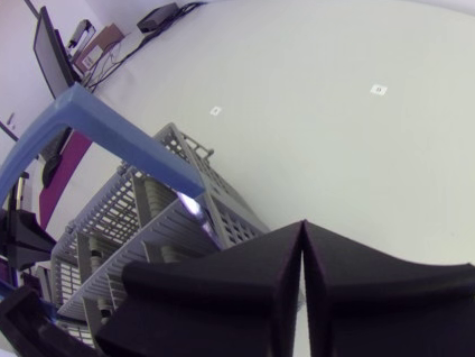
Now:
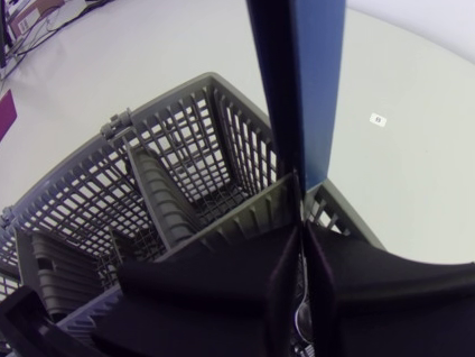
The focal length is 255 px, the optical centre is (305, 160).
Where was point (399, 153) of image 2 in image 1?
[396, 116]
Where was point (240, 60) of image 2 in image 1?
[268, 62]
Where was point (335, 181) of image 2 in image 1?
[334, 145]
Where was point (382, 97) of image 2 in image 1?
[386, 70]
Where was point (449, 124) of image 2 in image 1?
[455, 83]
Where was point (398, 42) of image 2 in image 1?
[409, 17]
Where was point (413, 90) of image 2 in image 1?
[419, 58]
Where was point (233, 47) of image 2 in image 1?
[263, 53]
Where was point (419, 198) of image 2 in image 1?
[412, 154]
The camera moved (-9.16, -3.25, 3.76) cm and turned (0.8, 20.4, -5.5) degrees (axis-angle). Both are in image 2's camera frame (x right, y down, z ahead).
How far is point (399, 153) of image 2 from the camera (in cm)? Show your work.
Same point in image 1: (396, 116)
Lens distortion: small
Corrected for the turn = (396, 116) rotated by (-0.8, -20.4, 5.5) degrees = (305, 126)
Disparity in x = 305 - 399 = -94 px
Pixels from centre = 305 - 305 = 0 px
Depth = (focal length · move right - pixels from centre · move ahead) / disparity = (255 · (-9.16) - 0 · 3.76) / (-94) = (-2335.8 - 0) / (-94) = -2335.8 / (-94) = 24.8 cm
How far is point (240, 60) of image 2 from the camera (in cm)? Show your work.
Same point in image 1: (268, 62)
Lens distortion: too large to triangulate
Depth ≈ 31.3 cm
